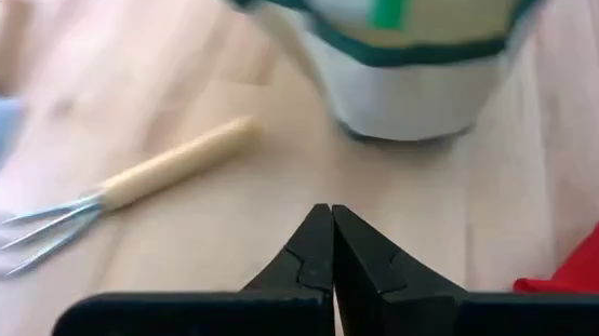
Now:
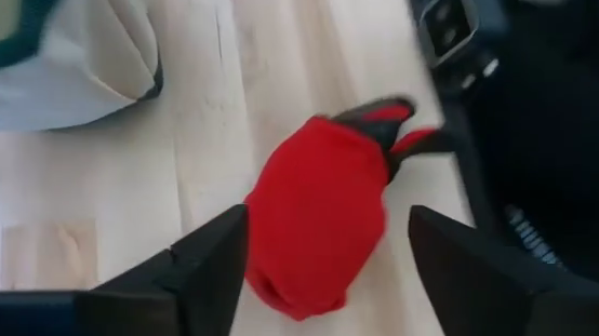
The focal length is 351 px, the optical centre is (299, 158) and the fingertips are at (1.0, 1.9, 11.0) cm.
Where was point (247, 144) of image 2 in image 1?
[542, 206]
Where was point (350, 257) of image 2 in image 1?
out of view
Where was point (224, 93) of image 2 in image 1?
[521, 150]
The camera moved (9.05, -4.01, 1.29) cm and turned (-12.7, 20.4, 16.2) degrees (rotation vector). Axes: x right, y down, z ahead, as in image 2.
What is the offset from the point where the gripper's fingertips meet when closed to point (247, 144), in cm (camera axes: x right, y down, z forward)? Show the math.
Same point in image 1: (542, 206)
Lens distortion: small
With the camera's turn undone = (542, 206) rotated by (12.7, -20.4, -16.2) degrees = (384, 83)
Shift in x = 384 - 247 = 137 px
Pixels from centre = 384 - 299 = 85 px
Depth = (focal length * move right - pixels from centre * move ahead) / shift = (351 * 9.05 - 85 * 1.29) / 137 = (3176.55 - 109.65) / 137 = 3066.9 / 137 = 22.4 cm
Right of the camera = (x - centre x) * depth / focal length = (247 - 299) * 22.4 / 351 = -3.3 cm
Down from the camera = (y - centre y) * depth / focal length = (144 - 158) * 22.4 / 351 = -0.9 cm
From the fingertips = (right, down, depth) - fingertips = (-3.3, -0.9, 22.4) - (1.0, 1.9, 11.0) = (-4.3, -2.8, 11.4) cm
Is that point where the fingertips would close? no
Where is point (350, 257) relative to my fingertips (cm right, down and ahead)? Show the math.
Same point in image 1: out of view, so can't triangulate
Depth by eye ~ 17.4 cm
Right of the camera = (x - centre x) * depth / focal length = (350 - 299) * 17.4 / 351 = 2.5 cm
Down from the camera = (y - centre y) * depth / focal length = (257 - 158) * 17.4 / 351 = 4.9 cm
From the fingertips = (right, down, depth) - fingertips = (2.5, 4.9, 17.4) - (1.0, 1.9, 11.0) = (1.5, 3.0, 6.4) cm
Is that point where the fingertips would close? no
